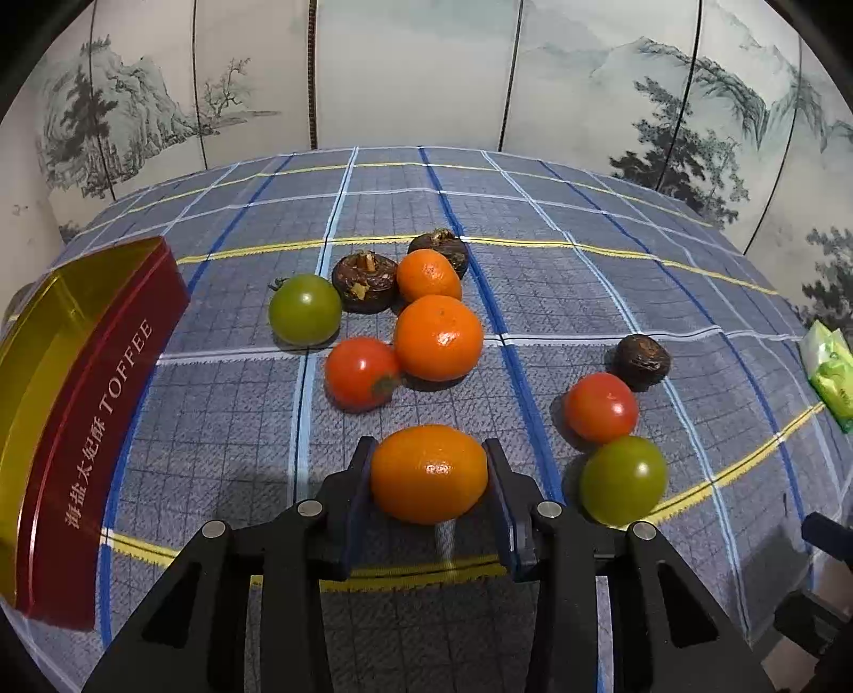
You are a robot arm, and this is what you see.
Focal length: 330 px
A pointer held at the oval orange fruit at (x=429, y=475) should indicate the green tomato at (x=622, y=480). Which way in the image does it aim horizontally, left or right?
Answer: right
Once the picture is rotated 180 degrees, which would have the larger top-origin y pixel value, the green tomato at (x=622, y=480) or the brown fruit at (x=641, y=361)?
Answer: the brown fruit
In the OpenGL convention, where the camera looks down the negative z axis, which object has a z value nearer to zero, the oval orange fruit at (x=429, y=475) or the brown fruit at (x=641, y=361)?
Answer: the oval orange fruit
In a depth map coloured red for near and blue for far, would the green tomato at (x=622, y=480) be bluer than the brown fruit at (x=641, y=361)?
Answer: no
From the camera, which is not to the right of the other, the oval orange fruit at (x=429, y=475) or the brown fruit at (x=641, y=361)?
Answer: the oval orange fruit
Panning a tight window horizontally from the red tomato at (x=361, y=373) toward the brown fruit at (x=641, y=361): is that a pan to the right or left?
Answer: right
